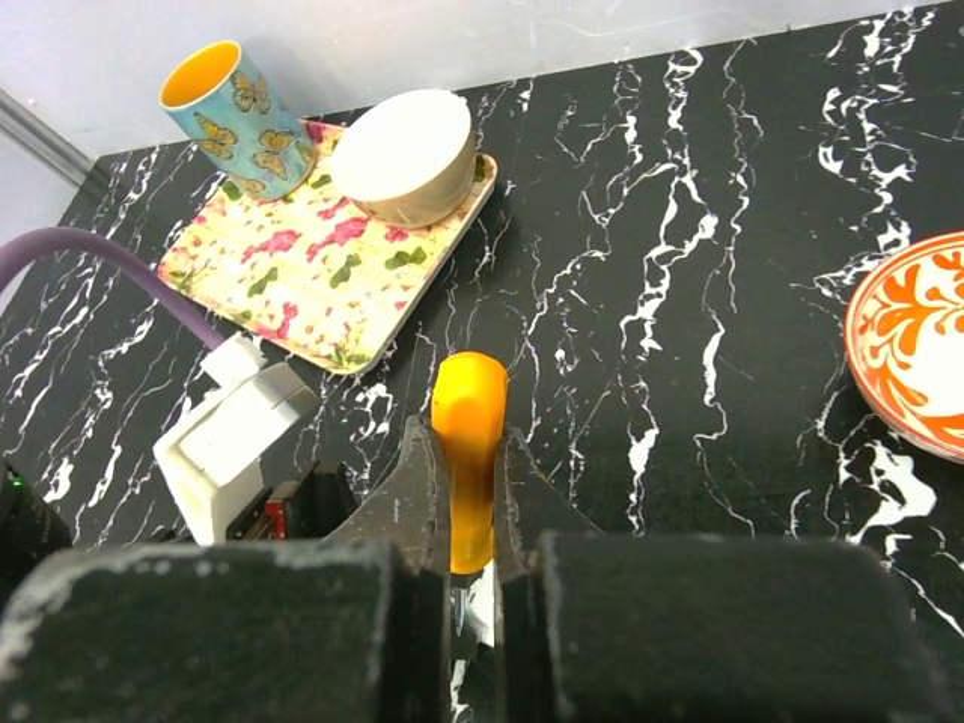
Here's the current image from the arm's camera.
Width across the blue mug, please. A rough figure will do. about 3 inches
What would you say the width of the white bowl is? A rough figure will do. about 5 inches
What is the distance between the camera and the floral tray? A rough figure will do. about 20 inches
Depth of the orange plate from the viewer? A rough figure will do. about 12 inches
